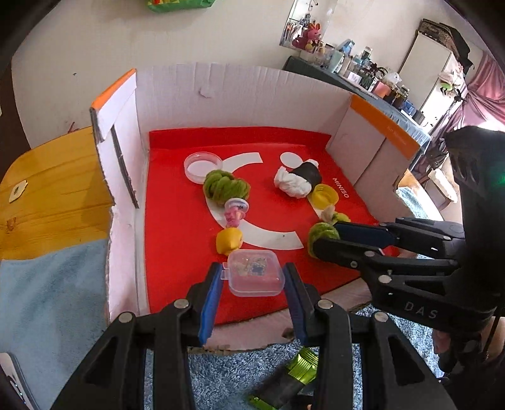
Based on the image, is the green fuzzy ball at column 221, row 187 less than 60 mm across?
Yes.
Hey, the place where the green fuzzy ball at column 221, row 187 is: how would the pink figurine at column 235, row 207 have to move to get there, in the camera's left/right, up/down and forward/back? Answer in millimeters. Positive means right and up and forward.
(-13, +17, +2)
